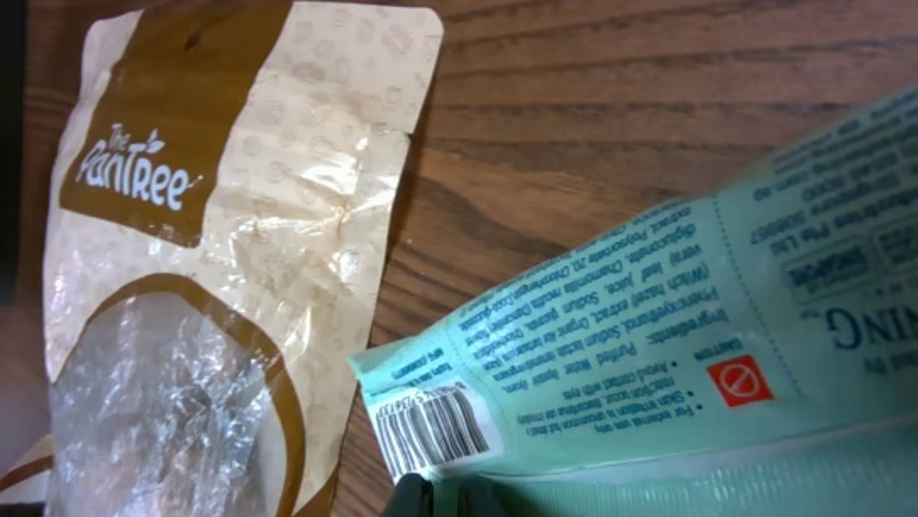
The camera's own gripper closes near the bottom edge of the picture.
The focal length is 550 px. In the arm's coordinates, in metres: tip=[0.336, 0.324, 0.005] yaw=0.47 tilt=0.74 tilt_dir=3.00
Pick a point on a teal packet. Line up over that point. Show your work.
Teal packet: pixel (769, 322)
Where the gripper would land: (510, 478)
Error right in the image ≈ 0.046 m
Error up in the image ≈ 0.034 m
Image right, in the arm's axes = (cos(yaw), sin(yaw)) = (cos(0.47), sin(0.47)) = (0.892, 0.453)
Image up, in the arm's axes = (-sin(yaw), cos(yaw)) = (-0.453, 0.892)
Move = error right × image right + error up × image up = 0.046 × (0.892, 0.453) + 0.034 × (-0.453, 0.892) = (0.026, 0.051) m
Goal = tip + move = (0.336, 0.324) + (0.026, 0.051) = (0.362, 0.375) m
Distance to move = √(0.026² + 0.051²) = 0.057 m
Lined up before moving (within 0.02 m)? 0.057 ≥ 0.02, so no
